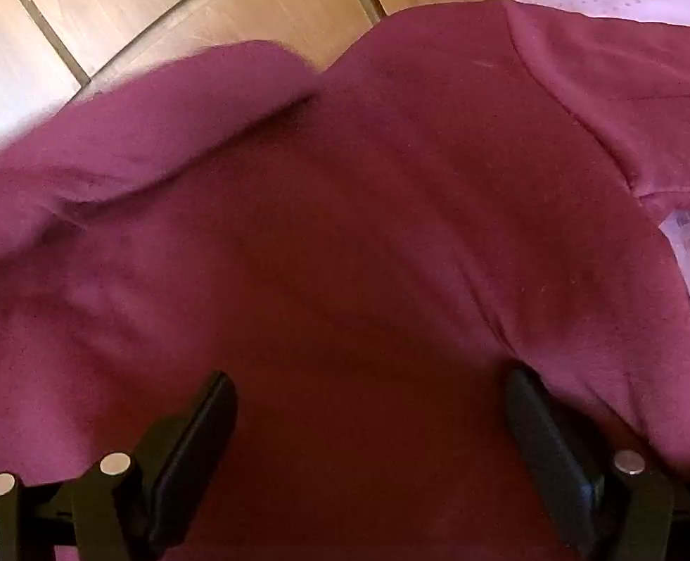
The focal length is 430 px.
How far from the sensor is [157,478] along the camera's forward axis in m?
0.067

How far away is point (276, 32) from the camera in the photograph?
41.9 cm

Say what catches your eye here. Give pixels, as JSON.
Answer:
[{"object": "maroon long-sleeved garment", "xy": [341, 234]}]

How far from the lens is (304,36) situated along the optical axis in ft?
1.371

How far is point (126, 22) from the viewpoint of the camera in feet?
1.383

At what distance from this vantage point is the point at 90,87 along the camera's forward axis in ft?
1.590

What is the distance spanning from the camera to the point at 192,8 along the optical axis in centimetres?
40.5

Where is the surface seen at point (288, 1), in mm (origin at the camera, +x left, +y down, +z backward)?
(66, -298, -390)

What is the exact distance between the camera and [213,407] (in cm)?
8.7

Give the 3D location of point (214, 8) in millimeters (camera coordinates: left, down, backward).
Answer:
(155, -309, -404)

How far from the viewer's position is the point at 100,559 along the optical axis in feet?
0.143
